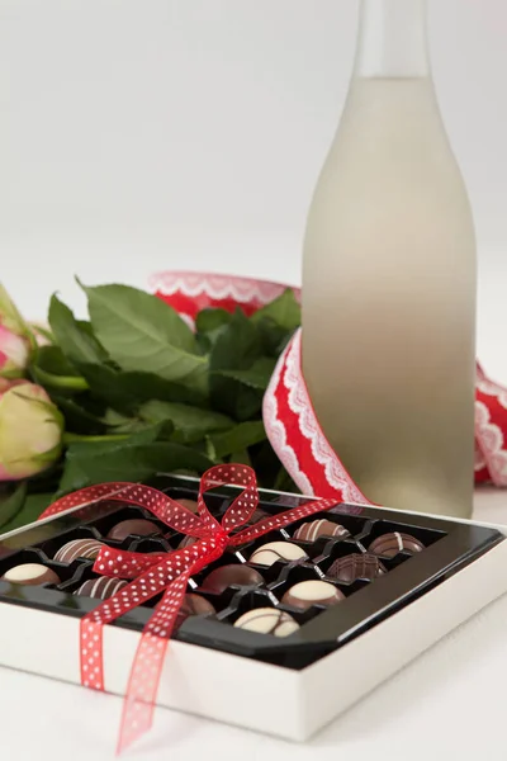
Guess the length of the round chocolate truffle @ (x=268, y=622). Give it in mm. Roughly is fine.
25
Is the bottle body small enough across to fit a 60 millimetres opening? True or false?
false
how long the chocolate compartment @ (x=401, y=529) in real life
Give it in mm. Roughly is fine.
39
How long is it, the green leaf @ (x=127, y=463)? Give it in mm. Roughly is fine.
76
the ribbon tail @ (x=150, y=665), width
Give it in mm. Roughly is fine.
12
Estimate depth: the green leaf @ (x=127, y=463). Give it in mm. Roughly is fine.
1002
